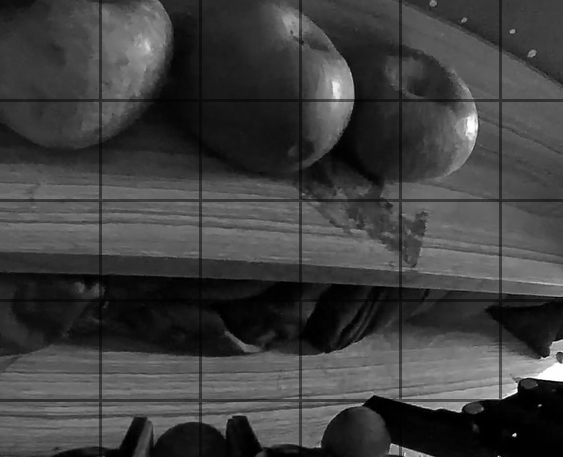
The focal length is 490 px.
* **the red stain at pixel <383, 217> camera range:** 20.8 cm.
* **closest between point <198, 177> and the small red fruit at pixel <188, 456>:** The small red fruit at pixel <188, 456>.
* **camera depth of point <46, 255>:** 13.4 cm.
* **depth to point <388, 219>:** 20.9 cm.
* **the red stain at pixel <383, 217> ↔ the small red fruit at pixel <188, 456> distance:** 12.7 cm.
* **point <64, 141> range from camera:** 14.6 cm.
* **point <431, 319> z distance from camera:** 26.4 cm.
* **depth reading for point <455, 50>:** 24.1 cm.
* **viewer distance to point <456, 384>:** 25.5 cm.
